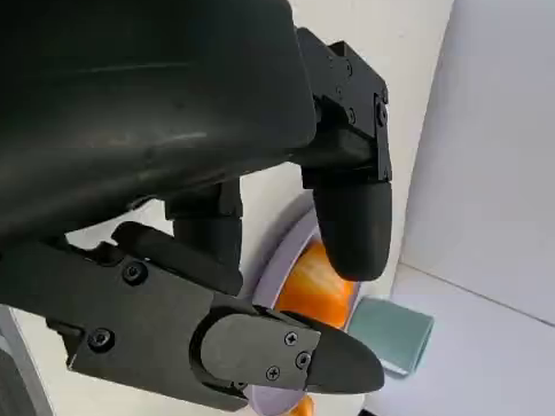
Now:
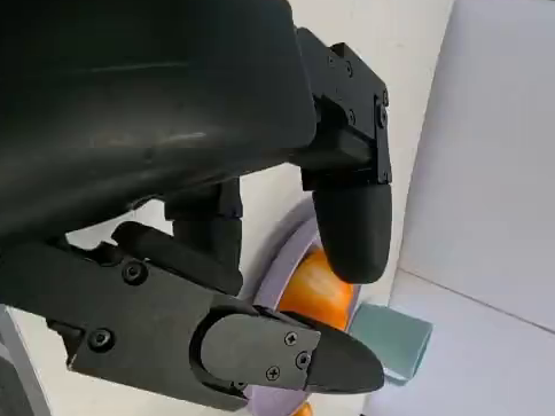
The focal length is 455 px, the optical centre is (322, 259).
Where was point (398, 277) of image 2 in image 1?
[399, 271]
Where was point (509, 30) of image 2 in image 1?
[512, 22]
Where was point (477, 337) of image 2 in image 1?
[478, 332]
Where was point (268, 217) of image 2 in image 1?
[268, 211]
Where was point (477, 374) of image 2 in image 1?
[478, 368]
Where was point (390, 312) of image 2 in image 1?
[391, 305]
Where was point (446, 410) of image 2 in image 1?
[447, 405]
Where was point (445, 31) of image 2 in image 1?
[447, 23]
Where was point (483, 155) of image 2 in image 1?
[485, 148]
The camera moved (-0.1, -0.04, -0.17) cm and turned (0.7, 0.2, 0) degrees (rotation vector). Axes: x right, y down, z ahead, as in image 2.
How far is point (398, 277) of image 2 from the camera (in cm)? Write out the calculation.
In image 1: (399, 271)
Lens distortion: small
With the camera's turn undone = (399, 271) rotated by (-0.7, -0.2, 0) degrees = (397, 277)
Parallax in x = 397 - 398 = -1 px, too small to triangulate
Depth ≈ 73.3 cm
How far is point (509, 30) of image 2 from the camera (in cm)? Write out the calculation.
In image 1: (512, 22)
Lens distortion: too large to triangulate
Depth ≈ 49.3 cm
